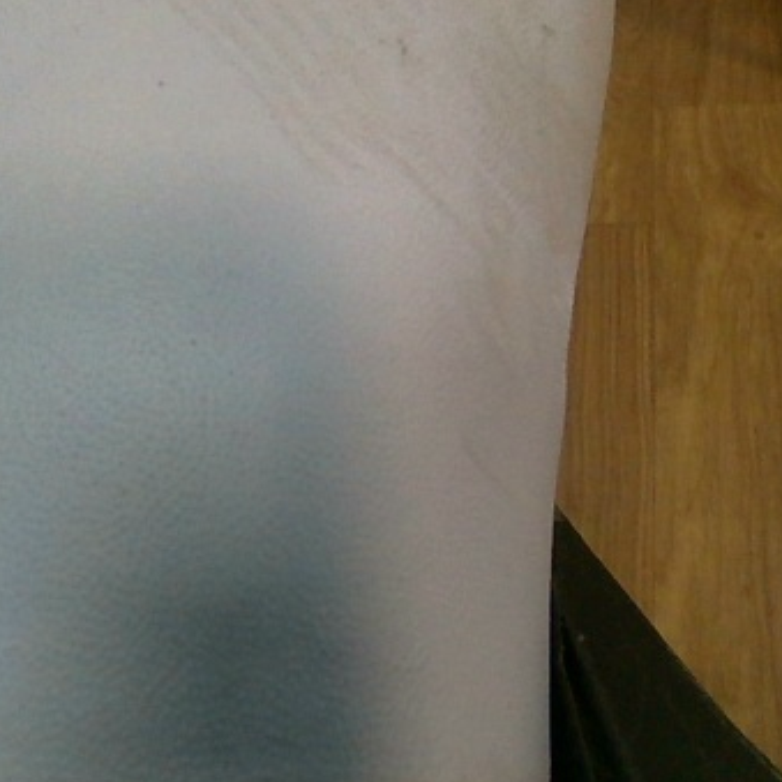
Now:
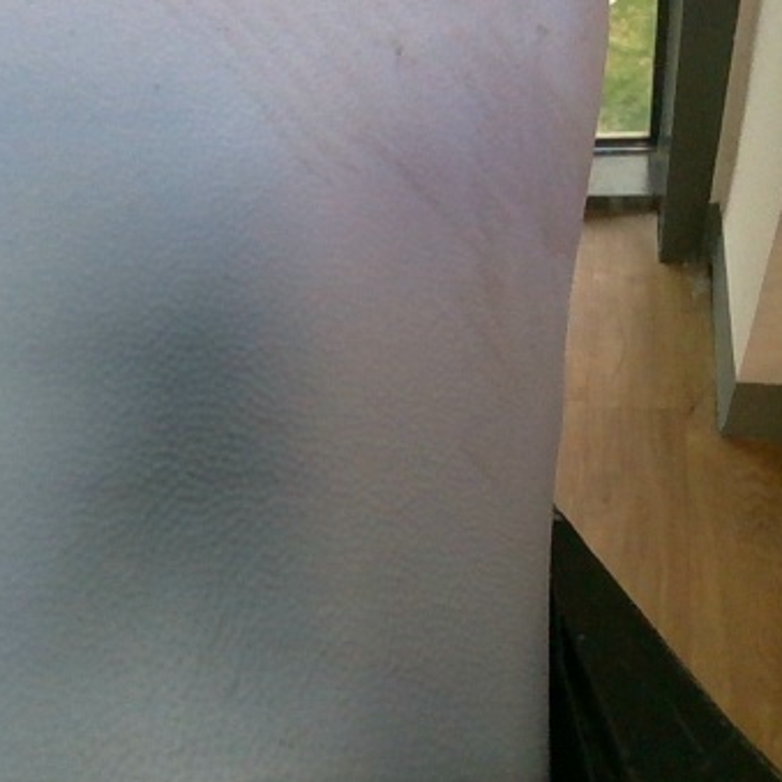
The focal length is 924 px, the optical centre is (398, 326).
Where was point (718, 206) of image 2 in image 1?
hidden
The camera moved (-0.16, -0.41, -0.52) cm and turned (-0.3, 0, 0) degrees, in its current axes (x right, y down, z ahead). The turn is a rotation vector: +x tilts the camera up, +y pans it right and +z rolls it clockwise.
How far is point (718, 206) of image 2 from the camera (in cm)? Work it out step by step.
Match in image 1: hidden, so can't triangulate
Depth by eye ≈ 95.7 cm
